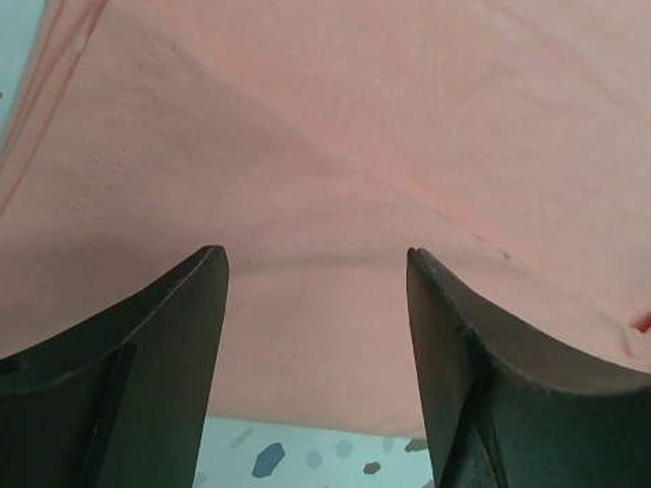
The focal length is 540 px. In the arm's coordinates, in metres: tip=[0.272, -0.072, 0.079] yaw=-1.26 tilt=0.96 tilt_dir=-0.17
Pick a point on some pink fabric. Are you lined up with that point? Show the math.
Pink fabric: pixel (325, 54)
Where the gripper would land, going straight down: (218, 226)
Gap right in the picture ≈ 0.048 m
Gap up in the picture ≈ 0.071 m
Picture right, in the arm's axes = (cos(yaw), sin(yaw)) = (cos(-1.26), sin(-1.26)) = (0.306, -0.952)
Picture up, in the arm's axes = (-sin(yaw), cos(yaw)) = (0.952, 0.306)
Move = gap right × picture right + gap up × picture up = 0.048 × (0.306, -0.952) + 0.071 × (0.952, 0.306) = (0.082, -0.024) m
Target = tip + move = (0.272, -0.072) + (0.082, -0.024) = (0.354, -0.096) m
Length of the move = √(0.082² + (-0.024)²) = 0.085 m
Lined up (within 0.02 m)? 0.085 ≥ 0.02, so no
